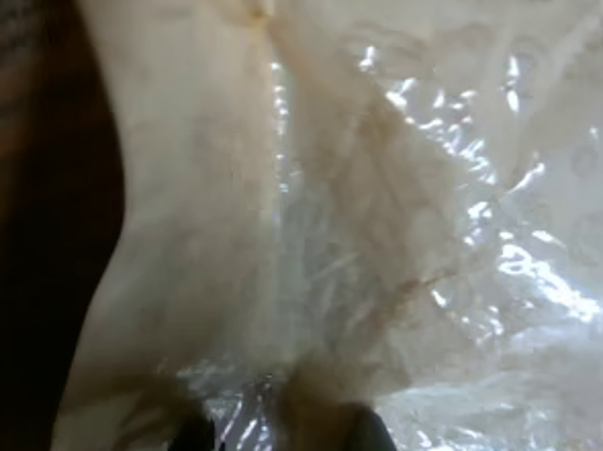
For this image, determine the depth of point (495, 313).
Approximately 0.107m
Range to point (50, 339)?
Approximately 0.079m
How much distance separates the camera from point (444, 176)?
Approximately 0.089m
